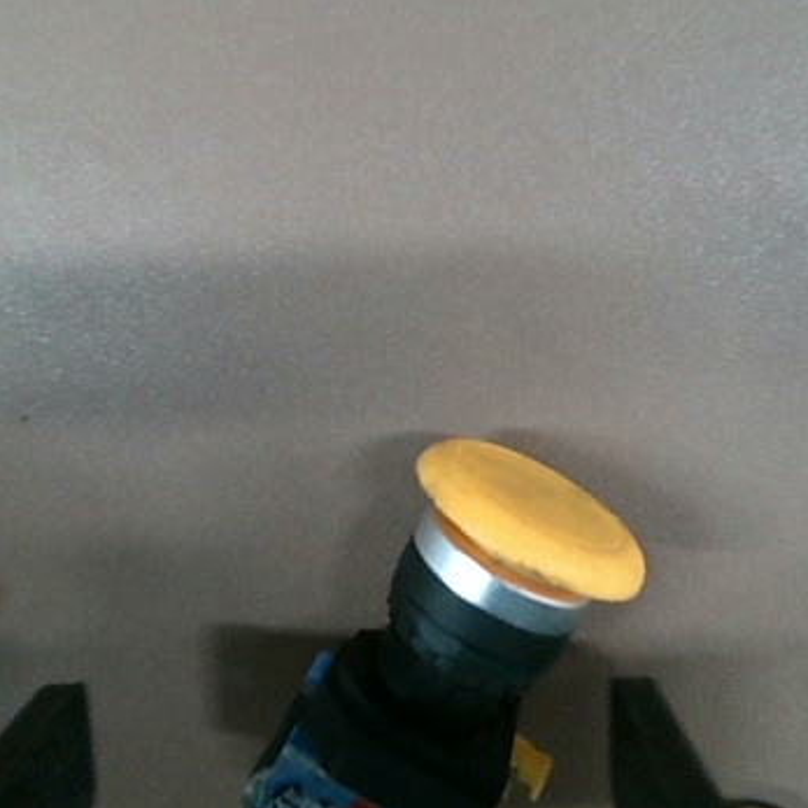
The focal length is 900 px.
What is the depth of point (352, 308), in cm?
15.9
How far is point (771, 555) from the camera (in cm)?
15.2
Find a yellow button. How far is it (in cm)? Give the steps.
Position in the image: (536, 525)
Endpoints: (424, 454), (639, 589)
Size in pixels = √((639 − 424)² + (589 − 454)²) = 254 px
Real size ≈ 3.7 cm
Depth = focal length × real size ÷ size in pixels = 900 × 3.7 ÷ 254 = 13.1 cm
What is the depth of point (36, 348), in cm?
16.9
